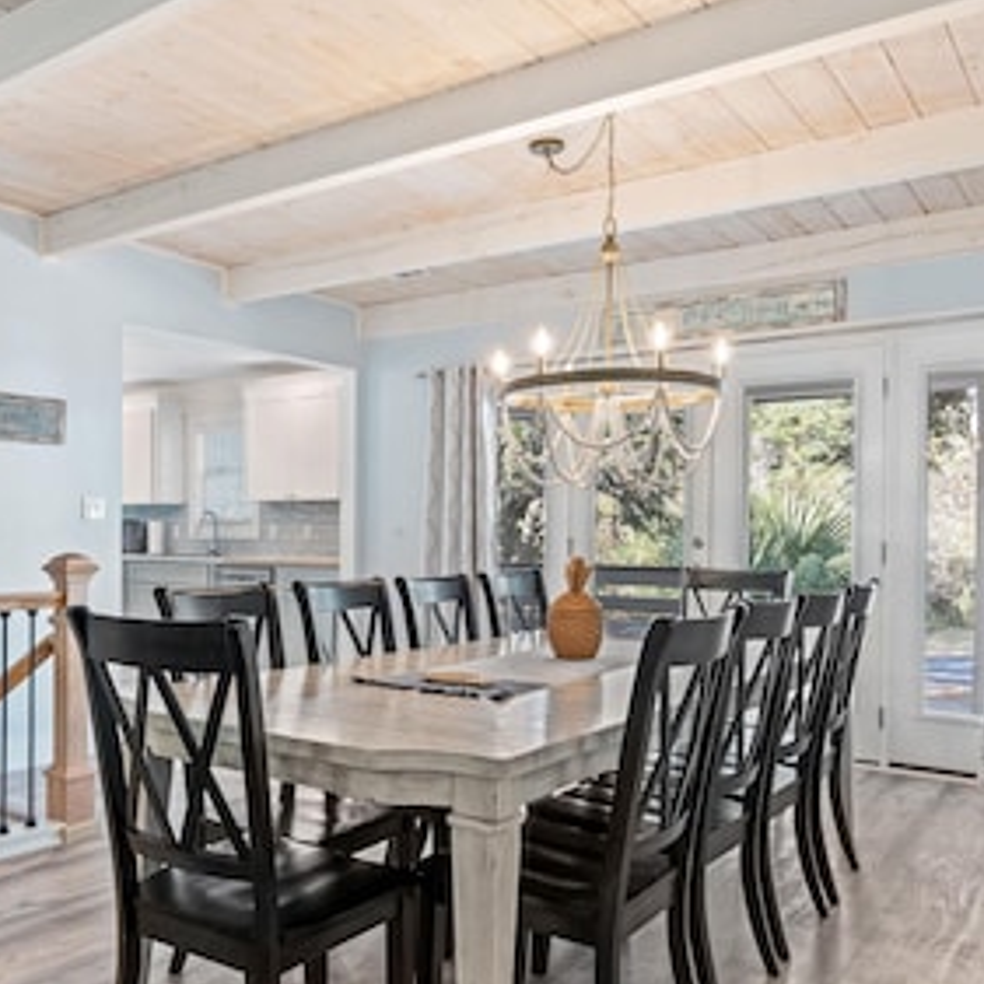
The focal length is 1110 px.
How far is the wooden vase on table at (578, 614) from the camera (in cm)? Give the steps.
Edges: (570, 557), (577, 661)
Physical span ~ 31.3 cm
Span in the image = sqrt((577 - 570)**2 + (661 - 557)**2) = 104 px
Distance = focal length * physical span / span in the image = 1110 * 31.3 / 104 = 334.1 cm
